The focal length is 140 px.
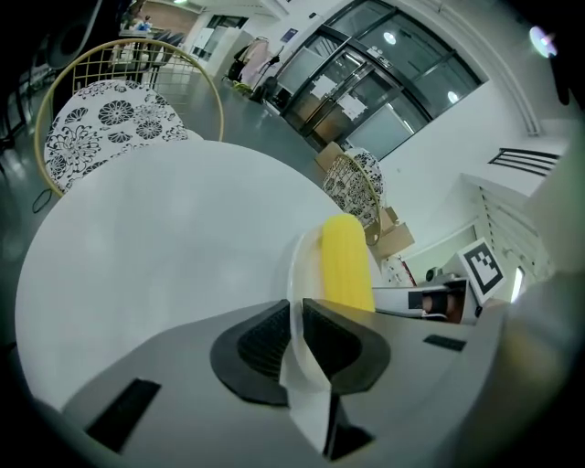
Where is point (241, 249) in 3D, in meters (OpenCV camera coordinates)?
(-0.047, 0.014, 0.117)

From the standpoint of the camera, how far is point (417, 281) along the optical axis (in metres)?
3.02

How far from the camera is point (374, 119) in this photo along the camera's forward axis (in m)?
2.25

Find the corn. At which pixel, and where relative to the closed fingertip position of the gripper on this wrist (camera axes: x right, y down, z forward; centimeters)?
(345,264), offset (4.5, -2.2, 2.5)

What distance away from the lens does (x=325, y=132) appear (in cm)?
280.7

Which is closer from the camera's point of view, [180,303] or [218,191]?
[180,303]

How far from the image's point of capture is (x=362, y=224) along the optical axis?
1.905ft

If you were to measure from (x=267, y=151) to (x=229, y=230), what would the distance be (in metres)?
2.18

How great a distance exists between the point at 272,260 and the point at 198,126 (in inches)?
82.60

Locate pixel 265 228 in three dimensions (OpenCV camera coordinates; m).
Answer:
(-0.031, -0.005, 0.145)

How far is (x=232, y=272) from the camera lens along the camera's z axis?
104 millimetres

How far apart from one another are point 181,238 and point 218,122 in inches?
90.25

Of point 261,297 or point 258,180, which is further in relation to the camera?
point 258,180

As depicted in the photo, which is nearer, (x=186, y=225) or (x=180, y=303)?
(x=180, y=303)

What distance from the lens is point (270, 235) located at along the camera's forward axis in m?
0.14

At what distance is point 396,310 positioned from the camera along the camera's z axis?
4.96 inches

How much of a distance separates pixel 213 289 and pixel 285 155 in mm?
2428

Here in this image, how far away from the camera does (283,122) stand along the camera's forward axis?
2.70 meters
